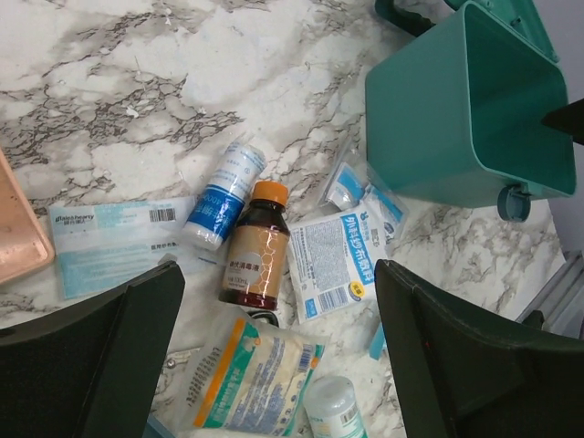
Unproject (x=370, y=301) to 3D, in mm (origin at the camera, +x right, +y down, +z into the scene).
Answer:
(79, 82, 377)

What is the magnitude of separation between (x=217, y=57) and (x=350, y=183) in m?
0.169

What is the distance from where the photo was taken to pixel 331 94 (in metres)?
0.378

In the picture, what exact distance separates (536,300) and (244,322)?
53.9 cm

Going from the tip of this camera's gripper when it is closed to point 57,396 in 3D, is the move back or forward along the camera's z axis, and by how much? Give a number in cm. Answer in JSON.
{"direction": "back", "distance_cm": 8.0}

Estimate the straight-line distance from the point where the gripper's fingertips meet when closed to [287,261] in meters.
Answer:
0.176

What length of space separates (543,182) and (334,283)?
293mm

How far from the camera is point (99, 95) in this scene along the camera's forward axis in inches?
9.97

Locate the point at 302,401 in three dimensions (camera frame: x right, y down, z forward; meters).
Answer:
(0.006, 0.149, 0.299)

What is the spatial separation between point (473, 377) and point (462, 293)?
0.444 meters

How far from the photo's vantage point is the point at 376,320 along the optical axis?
37.8 centimetres

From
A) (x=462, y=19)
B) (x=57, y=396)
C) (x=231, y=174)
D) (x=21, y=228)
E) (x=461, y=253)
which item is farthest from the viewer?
(x=461, y=253)

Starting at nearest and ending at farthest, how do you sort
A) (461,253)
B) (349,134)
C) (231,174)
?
(231,174) < (349,134) < (461,253)

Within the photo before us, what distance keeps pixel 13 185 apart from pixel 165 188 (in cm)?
12.3

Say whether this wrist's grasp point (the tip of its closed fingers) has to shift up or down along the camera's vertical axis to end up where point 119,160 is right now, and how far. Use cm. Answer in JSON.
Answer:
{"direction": "up", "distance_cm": 6.4}

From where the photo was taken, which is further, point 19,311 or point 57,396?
point 19,311

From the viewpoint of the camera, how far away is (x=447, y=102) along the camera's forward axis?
30.8 cm

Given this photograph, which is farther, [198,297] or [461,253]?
[461,253]

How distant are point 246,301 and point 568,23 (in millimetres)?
689

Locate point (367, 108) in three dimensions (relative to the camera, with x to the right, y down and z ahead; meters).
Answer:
(0.081, -0.130, 0.400)

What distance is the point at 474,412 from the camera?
2.76 inches

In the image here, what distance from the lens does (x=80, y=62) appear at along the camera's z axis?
24.9cm

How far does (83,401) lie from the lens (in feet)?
0.256

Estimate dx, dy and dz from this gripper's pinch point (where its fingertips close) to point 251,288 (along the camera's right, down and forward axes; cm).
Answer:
(-2.4, 2.8, 10.7)

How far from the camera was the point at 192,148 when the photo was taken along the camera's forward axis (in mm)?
287

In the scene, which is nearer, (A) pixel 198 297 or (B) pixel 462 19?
(A) pixel 198 297

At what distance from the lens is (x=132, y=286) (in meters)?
0.109
